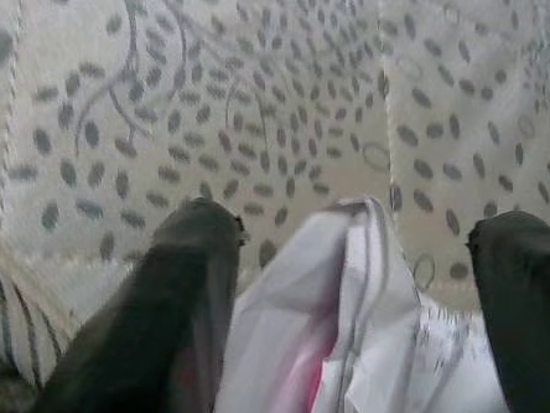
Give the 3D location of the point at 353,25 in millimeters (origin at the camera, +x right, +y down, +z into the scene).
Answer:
(24, -55, 153)

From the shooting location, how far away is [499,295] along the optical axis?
0.277 feet

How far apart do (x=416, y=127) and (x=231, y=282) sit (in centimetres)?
8.9

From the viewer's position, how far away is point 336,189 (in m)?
0.14

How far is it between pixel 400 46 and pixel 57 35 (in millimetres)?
103

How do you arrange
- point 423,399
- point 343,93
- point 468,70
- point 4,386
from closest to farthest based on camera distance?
point 4,386 → point 423,399 → point 343,93 → point 468,70

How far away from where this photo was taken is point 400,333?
114 millimetres

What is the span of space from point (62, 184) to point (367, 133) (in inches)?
3.29

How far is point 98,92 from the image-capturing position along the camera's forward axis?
0.11 meters

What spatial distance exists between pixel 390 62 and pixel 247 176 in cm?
6.8

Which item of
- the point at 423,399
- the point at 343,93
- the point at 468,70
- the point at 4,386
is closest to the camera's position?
the point at 4,386

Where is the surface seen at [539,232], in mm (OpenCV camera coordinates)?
(45, 4, 82)

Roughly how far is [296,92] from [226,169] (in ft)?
0.11

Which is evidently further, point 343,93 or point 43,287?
point 343,93

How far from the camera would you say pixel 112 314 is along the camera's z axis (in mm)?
71

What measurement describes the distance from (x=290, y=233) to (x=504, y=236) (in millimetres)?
53

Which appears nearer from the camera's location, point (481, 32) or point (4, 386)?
point (4, 386)

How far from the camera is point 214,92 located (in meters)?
0.12

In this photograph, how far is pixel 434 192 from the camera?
0.512 ft

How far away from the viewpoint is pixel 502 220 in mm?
93

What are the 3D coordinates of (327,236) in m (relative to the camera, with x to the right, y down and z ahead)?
(0.013, 0.007, 0.123)

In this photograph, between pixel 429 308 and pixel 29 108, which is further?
pixel 429 308

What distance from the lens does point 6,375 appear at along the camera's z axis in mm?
92
